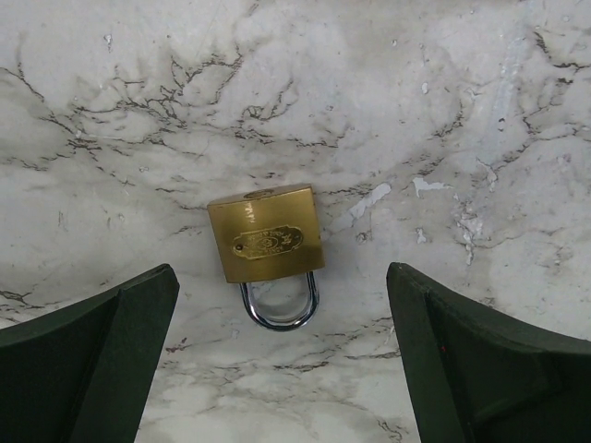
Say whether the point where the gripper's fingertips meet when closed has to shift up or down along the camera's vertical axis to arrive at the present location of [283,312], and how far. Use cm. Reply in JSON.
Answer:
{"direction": "down", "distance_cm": 2.7}

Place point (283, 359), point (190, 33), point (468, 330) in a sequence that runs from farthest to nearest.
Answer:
point (283, 359), point (190, 33), point (468, 330)

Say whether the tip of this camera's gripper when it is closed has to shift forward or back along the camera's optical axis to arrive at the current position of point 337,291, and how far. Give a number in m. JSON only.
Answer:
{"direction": "forward", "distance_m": 0.041}

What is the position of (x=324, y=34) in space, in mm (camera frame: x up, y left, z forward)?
(82, -11, 153)

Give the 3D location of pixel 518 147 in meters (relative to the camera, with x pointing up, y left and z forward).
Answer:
(0.037, -0.104, 0.170)

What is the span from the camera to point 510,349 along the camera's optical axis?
0.065 m

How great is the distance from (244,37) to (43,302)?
0.548ft

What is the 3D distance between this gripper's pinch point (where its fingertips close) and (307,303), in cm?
4.1

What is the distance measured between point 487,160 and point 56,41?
0.652 feet

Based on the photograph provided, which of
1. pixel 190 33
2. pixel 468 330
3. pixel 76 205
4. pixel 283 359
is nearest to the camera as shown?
pixel 468 330

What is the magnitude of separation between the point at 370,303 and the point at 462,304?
9.8 cm

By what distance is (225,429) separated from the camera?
21.6 cm

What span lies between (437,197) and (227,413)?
170 millimetres

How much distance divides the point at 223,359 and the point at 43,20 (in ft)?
0.589

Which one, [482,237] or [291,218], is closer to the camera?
[291,218]

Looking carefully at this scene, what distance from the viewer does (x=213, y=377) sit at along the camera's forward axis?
0.671 feet

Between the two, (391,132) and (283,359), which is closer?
(391,132)

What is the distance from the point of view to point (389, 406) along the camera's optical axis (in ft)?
0.701

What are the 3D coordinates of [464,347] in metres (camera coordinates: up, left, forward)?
(-0.028, -0.038, 0.083)

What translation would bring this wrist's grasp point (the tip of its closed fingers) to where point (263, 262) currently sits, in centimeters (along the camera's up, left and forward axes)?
(0.2, 0.9, 1.7)

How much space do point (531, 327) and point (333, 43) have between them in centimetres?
13.0

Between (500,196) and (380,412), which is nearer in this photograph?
(500,196)

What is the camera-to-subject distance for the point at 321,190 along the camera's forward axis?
0.570 feet

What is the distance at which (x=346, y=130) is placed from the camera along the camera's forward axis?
16.6 centimetres

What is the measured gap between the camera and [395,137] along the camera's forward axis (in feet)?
0.548

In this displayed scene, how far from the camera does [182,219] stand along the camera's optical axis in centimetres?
17.6

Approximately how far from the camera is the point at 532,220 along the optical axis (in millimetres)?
181
